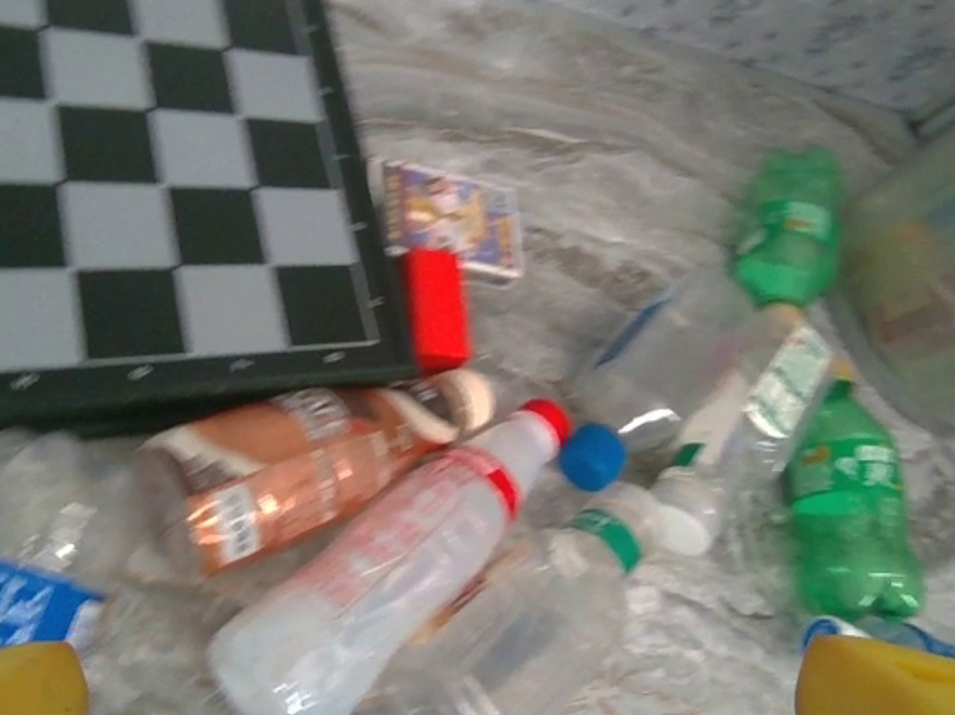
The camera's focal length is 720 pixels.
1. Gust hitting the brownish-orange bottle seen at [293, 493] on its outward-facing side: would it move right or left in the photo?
Right.
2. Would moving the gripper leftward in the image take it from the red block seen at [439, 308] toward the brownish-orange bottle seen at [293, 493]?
Yes.
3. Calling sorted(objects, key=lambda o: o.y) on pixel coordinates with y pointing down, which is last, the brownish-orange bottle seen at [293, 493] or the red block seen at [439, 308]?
The brownish-orange bottle.
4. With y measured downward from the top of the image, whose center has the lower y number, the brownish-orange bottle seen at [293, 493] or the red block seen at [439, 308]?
The red block.
